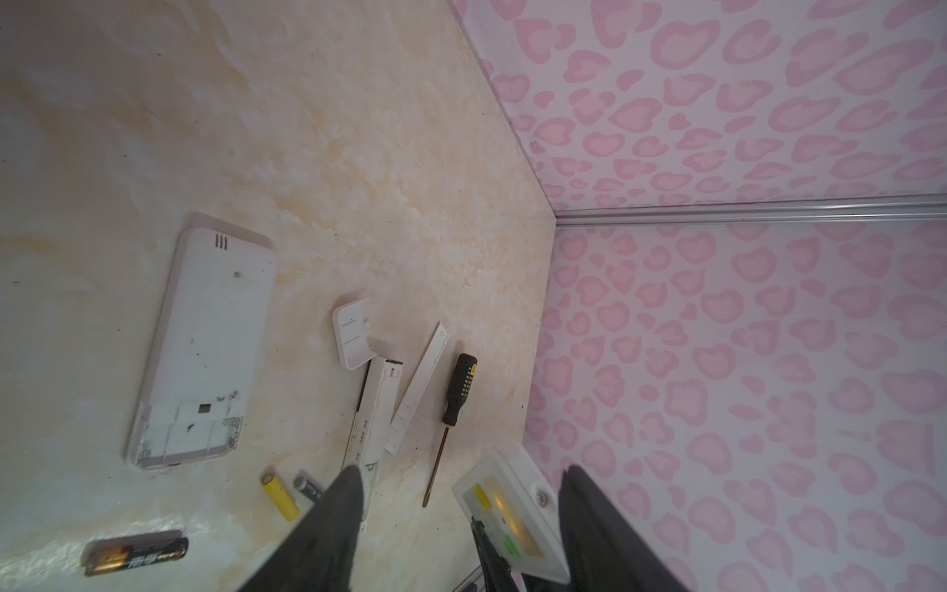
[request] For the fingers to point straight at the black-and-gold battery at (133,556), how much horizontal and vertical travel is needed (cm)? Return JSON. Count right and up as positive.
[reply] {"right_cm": -18, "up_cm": -11}
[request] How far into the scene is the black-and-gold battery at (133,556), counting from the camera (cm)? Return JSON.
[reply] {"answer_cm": 18}
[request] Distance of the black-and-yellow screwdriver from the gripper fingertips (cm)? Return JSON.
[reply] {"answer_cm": 36}
